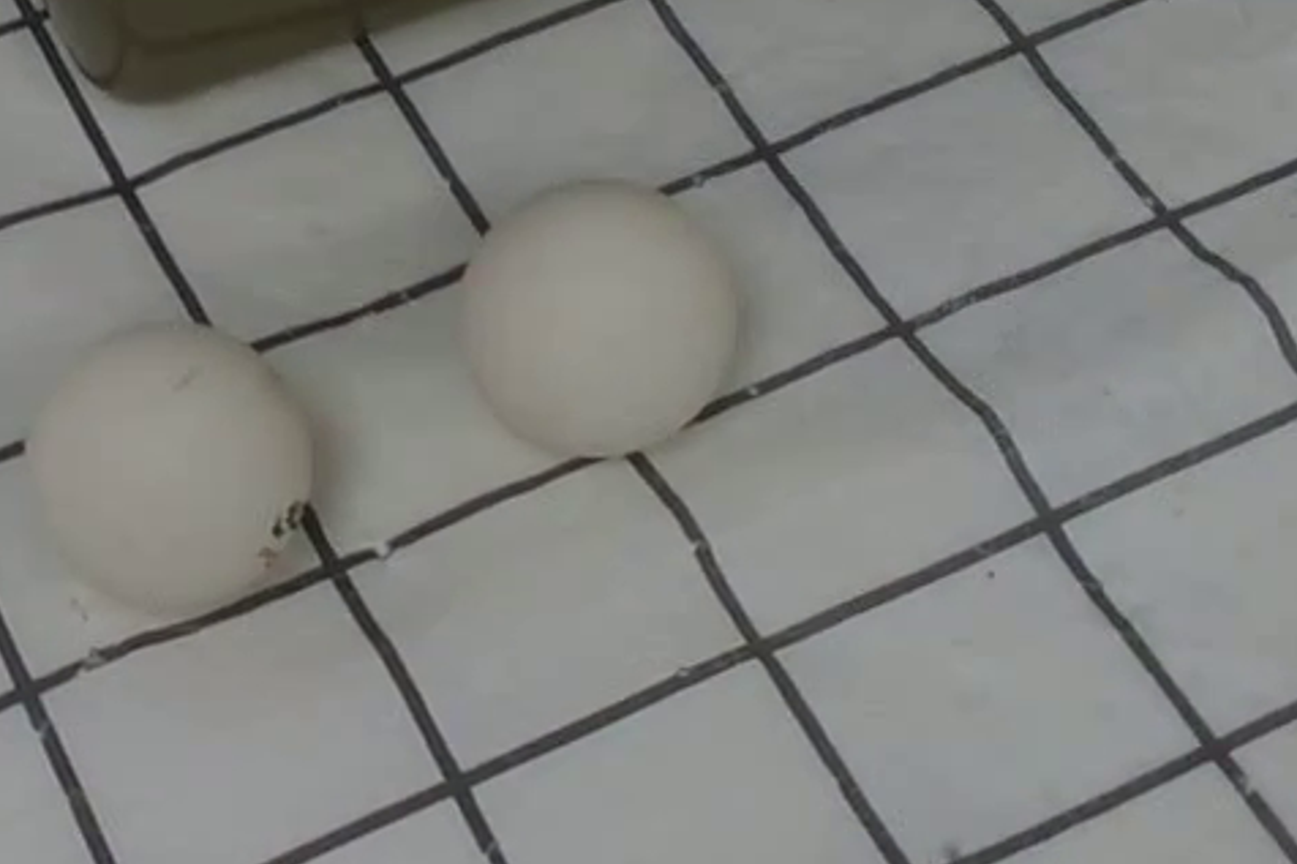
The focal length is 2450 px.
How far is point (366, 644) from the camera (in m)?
0.352
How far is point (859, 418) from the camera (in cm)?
36.9
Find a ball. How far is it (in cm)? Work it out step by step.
Position in the image: (595, 298)
Edges: (461, 320), (737, 320)
Size in pixels = 737 − 461 = 276 px
True size ≈ 3.9 cm
Distance from the camera = focal length × true size / size in pixels = 2450 × 3.9 / 276 = 34.6 cm
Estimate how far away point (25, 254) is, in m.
0.391
